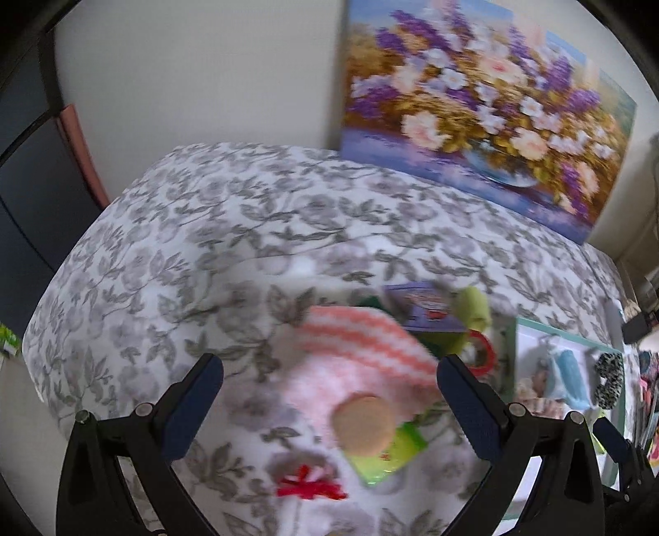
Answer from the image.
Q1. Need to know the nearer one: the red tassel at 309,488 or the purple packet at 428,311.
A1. The red tassel

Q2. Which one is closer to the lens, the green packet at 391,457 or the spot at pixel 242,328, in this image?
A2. The green packet at 391,457

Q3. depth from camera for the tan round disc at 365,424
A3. About 17.6 cm

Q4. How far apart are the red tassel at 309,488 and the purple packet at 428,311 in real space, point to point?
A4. About 19.3 cm

